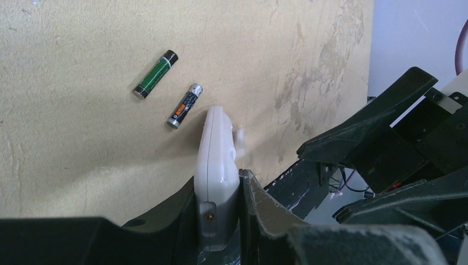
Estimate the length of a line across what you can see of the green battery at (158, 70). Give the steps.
Physical span: about 4.4 cm
Edges: (137, 96), (174, 52)
Span in the image = sqrt((174 - 137)^2 + (96 - 52)^2) = 57 px
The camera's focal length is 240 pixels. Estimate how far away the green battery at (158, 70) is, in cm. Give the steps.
Distance from the camera = focal length * physical span / span in the image = 240 * 4.4 / 57 = 18.5 cm
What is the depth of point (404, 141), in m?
0.202
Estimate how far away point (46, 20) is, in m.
0.129
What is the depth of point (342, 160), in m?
0.219
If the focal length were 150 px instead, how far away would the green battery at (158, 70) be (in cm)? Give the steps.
Distance from the camera = focal length * physical span / span in the image = 150 * 4.4 / 57 = 11.6 cm
